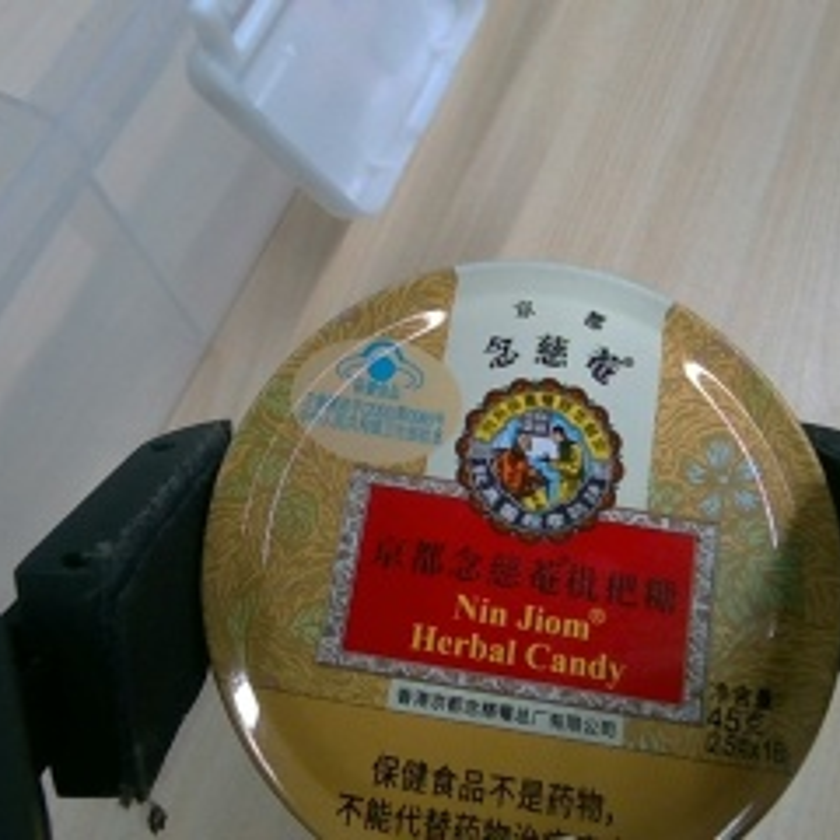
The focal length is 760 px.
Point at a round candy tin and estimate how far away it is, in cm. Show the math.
Location: (526, 551)
Edges: (208, 551), (838, 551)
Size in the image = 838 - 208 = 630 px
True size ≈ 6.6 cm
Depth = focal length × true size / size in the image = 760 × 6.6 / 630 = 8.0 cm
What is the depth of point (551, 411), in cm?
8.0
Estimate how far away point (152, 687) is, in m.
0.072
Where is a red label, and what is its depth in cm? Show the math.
Location: (558, 614)
Edges: (354, 567), (690, 619)
Size in the image = √((690 - 354)² + (619 - 567)²) = 340 px
True size ≈ 3.4 cm
Depth = focal length × true size / size in the image = 760 × 3.4 / 340 = 7.6 cm
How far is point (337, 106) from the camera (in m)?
0.161
